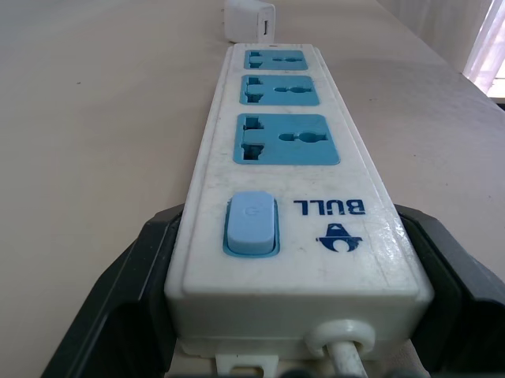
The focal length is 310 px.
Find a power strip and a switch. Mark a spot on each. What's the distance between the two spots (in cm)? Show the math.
Power strip: at (288, 194), depth: about 8.4 cm
Switch: at (251, 228), depth: about 7.0 cm
Offset in the image plane: about 1.2 cm
Depth offset = 8.4 - 7.0 = 1.4 cm
Straight-line distance = sqrt(offset in the image plane^2 + depth offset^2) = sqrt(1.2^2 + 1.4^2) = 1.8 cm
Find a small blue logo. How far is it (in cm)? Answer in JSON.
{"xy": [335, 232], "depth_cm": 7.3}
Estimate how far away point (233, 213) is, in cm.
7.4
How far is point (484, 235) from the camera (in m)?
0.12
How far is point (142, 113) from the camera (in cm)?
19.2
